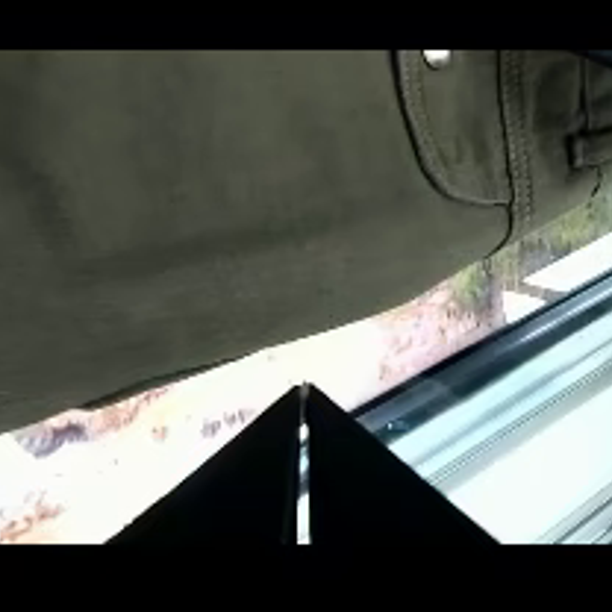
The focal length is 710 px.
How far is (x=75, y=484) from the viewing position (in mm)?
280

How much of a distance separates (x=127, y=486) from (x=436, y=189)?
18.6 centimetres

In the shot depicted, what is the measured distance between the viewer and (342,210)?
0.970 ft

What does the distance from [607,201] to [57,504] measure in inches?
13.64

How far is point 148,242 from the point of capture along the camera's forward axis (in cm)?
25.6

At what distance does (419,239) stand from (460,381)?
107mm

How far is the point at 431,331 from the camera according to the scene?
37.6 cm

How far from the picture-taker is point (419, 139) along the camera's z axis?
307 mm

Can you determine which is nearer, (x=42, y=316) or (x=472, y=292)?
(x=42, y=316)

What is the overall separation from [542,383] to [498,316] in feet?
0.207

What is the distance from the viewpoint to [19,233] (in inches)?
9.15

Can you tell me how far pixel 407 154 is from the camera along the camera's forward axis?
306mm

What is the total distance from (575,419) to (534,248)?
0.124 meters

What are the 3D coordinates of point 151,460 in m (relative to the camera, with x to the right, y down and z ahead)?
(-0.065, 0.065, 0.297)

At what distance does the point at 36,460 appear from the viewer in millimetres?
269

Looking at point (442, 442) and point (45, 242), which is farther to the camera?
point (442, 442)

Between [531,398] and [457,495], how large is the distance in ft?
0.246

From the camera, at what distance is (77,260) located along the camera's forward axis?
0.244 metres

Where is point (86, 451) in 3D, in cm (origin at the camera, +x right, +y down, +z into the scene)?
(-8.8, 5.8, 28.0)

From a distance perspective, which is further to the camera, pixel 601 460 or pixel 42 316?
pixel 601 460

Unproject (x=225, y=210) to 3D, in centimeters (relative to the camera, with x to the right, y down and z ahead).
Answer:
(-3.1, -3.6, 26.8)
